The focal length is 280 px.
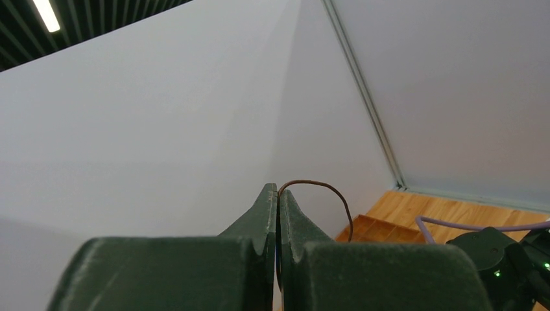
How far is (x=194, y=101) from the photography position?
2.445ft

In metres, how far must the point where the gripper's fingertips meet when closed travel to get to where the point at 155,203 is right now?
0.65

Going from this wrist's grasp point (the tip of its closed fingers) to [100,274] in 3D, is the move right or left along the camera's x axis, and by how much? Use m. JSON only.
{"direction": "left", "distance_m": 0.020}

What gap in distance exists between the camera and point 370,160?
3.698ft

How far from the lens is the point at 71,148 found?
608 millimetres

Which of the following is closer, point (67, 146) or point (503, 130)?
point (67, 146)

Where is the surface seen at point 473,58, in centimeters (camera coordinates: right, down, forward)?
(52.8, -27.3, 75.6)

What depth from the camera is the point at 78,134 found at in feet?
2.02

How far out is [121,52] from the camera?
0.65 m

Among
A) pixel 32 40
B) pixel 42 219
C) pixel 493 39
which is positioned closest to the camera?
pixel 42 219

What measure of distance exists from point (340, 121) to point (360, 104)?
129 mm

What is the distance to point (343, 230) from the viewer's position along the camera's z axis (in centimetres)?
105.5

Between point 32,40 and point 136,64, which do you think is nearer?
point 136,64

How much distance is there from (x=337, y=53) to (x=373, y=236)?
662 millimetres

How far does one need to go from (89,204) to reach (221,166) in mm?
326

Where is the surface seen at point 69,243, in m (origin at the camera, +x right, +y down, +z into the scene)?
(-0.468, 0.189, 0.614)

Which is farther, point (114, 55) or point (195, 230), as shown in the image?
point (195, 230)

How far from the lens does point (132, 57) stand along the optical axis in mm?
661

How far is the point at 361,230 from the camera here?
102.5cm

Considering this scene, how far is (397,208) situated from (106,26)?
146.10 inches

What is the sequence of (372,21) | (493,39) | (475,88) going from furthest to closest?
1. (372,21)
2. (475,88)
3. (493,39)

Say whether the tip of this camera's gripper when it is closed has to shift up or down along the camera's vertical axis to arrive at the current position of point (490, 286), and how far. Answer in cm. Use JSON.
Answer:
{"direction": "down", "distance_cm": 12.0}

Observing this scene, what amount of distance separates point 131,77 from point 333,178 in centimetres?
71.1

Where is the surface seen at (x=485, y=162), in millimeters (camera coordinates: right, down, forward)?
(663, 12, 894)

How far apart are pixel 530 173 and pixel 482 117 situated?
21.5 cm

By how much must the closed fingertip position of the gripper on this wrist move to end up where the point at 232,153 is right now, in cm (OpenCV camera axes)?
(-13.6, -3.4, 66.3)

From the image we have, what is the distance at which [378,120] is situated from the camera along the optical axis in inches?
43.76
